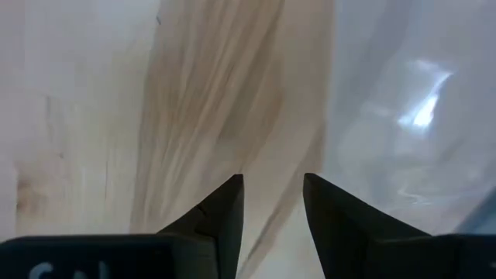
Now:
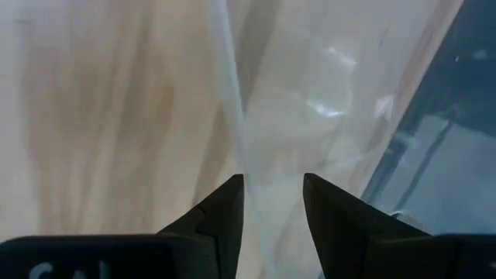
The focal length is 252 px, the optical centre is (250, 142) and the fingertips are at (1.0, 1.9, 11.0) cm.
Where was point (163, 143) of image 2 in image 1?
[260, 151]
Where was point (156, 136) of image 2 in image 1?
[255, 143]
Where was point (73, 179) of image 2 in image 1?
[169, 177]
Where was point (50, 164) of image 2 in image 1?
[153, 162]
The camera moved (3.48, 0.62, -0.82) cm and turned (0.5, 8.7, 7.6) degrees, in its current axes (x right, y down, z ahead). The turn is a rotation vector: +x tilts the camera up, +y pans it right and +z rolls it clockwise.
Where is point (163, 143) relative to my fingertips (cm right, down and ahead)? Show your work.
Match in image 1: (260, 151)
Lens distortion: small
Without the rotation = (260, 151) rotated by (-0.5, -8.7, -7.6) degrees = (223, 154)
Parallax in x = 223 − 163 = 60 px
Pixels from centre = 223 − 250 = -27 px
Depth = (focal length × move right − pixels from centre × move ahead) / parallax = (252 × 3.48 − (-27) × (-0.82)) / 60 = (876.96 − 22.14) / 60 = 854.82 / 60 = 14.2 cm
Right of the camera = (x − centre x) × depth / focal length = (163 − 250) × 14.2 / 252 = -4.9 cm
Down from the camera = (y − centre y) × depth / focal length = (143 − 142) × 14.2 / 252 = 0.1 cm
From the fingertips = (right, down, depth) − fingertips = (-4.9, 0.1, 14.2) − (1.0, 1.9, 11.0) = (-5.9, -1.8, 3.2) cm
Is that point where the fingertips would close? no
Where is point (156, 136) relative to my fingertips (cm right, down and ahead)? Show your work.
Match in image 1: (255, 143)
Lens distortion: small
Without the rotation = (255, 143) rotated by (-0.5, -8.7, -7.6) degrees = (217, 147)
Parallax in x = 217 − 156 = 61 px
Pixels from centre = 217 − 250 = -33 px
Depth = (focal length × move right − pixels from centre × move ahead) / parallax = (252 × 3.48 − (-33) × (-0.82)) / 61 = (876.96 − 27.06) / 61 = 849.9 / 61 = 13.9 cm
Right of the camera = (x − centre x) × depth / focal length = (156 − 250) × 13.9 / 252 = -5.2 cm
Down from the camera = (y − centre y) × depth / focal length = (136 − 142) × 13.9 / 252 = -0.3 cm
From the fingertips = (right, down, depth) − fingertips = (-5.2, -0.3, 13.9) − (1.0, 1.9, 11.0) = (-6.2, -2.2, 2.9) cm
Is that point where the fingertips would close? no
